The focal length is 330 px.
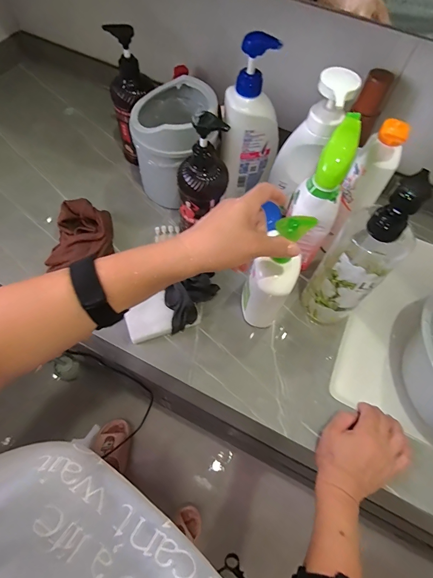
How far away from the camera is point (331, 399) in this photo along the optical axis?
471 millimetres

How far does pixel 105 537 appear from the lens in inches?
8.99

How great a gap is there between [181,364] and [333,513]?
24.9 centimetres

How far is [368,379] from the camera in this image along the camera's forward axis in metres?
0.555

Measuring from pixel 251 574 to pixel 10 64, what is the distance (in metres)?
1.445

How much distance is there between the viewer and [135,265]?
299 millimetres

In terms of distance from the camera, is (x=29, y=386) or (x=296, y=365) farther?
(x=29, y=386)

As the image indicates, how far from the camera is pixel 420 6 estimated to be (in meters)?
0.713

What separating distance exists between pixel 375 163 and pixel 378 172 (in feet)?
0.044

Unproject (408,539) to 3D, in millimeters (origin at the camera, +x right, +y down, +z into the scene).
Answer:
(482, 629, 840)

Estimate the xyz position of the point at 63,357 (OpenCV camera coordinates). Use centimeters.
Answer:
(-55.8, 25.1, 122.1)

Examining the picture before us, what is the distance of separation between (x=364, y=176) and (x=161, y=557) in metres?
0.459

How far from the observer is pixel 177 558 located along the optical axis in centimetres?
23.7

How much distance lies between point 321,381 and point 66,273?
355 millimetres

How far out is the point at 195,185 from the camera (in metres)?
0.463

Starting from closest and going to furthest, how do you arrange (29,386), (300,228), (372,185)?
(300,228)
(372,185)
(29,386)

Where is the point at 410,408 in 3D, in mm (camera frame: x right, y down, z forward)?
(327, 201, 564)

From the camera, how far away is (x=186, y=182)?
0.456 meters

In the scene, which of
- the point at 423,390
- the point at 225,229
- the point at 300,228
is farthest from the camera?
the point at 423,390

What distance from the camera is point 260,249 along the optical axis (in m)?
0.324

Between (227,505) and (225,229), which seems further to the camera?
(227,505)

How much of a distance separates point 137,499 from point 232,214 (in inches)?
10.03

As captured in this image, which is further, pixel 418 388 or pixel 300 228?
pixel 418 388
